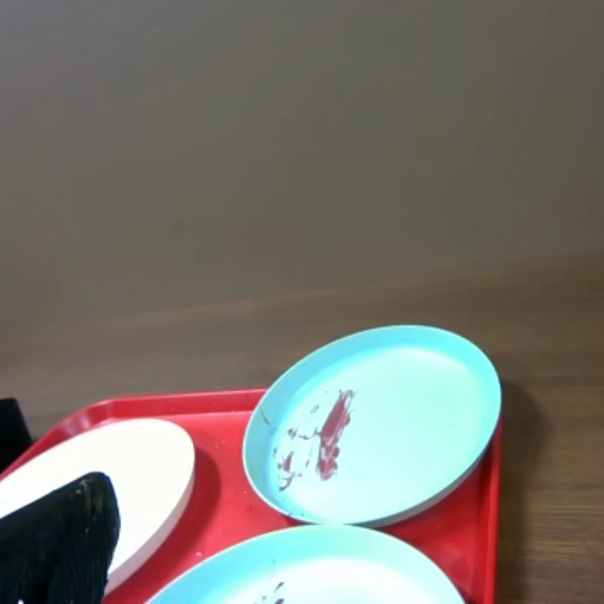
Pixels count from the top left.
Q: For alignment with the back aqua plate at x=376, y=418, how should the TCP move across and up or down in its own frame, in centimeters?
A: left: 0.4 cm; down: 17.0 cm
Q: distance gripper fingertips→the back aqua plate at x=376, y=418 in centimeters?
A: 30.2 cm
